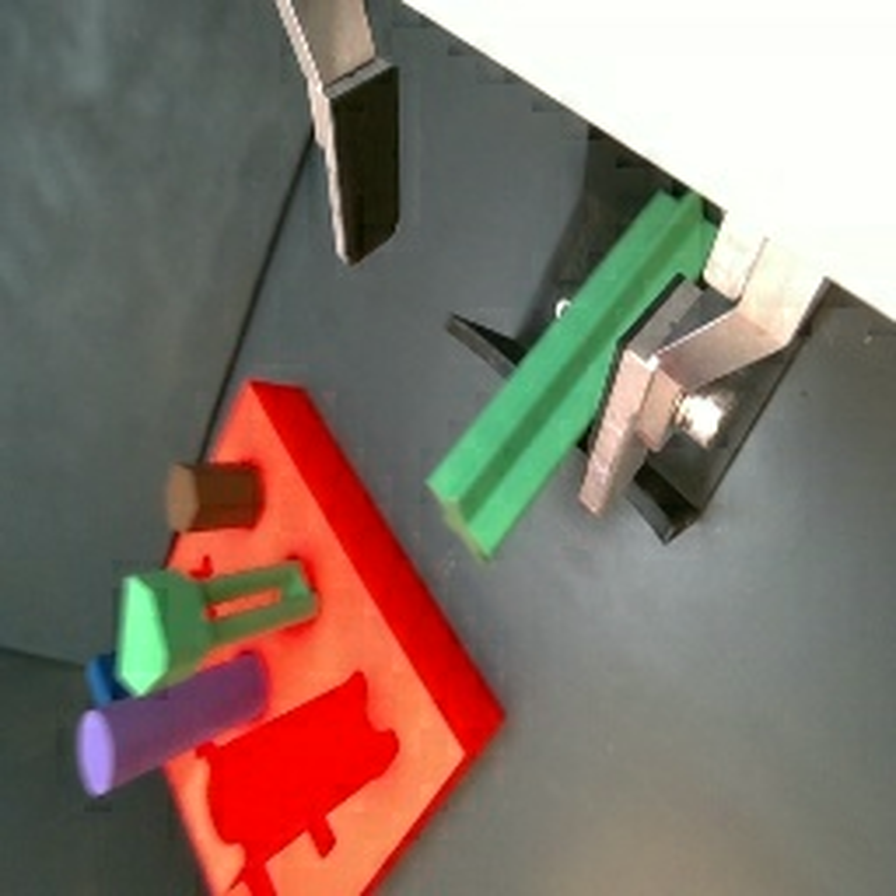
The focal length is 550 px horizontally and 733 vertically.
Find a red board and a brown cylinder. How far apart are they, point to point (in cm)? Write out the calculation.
Red board: at (379, 708), depth ≈ 30.7 cm
Brown cylinder: at (197, 495), depth ≈ 32.1 cm
Difference in the image plane ≈ 14.0 cm
Depth difference = 32.1 - 30.7 = 1.4 cm
Straight-line distance = sqrt(difference in the image plane^2 + depth difference^2) = sqrt(14.0^2 + 1.4^2) = 14.1 cm
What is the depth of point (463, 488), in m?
0.214
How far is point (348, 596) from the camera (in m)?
0.320
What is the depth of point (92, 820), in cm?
44.8
